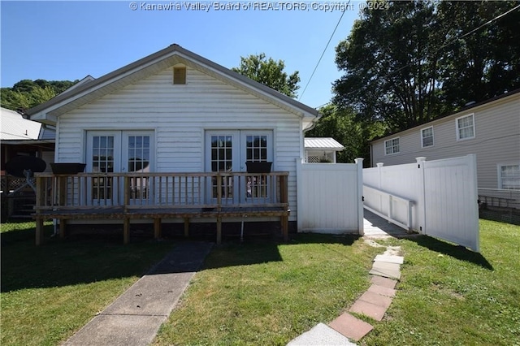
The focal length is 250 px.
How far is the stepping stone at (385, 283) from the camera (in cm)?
326.1
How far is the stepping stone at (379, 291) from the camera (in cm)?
300.4
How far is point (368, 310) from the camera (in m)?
2.578
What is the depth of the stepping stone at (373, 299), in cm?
280.1
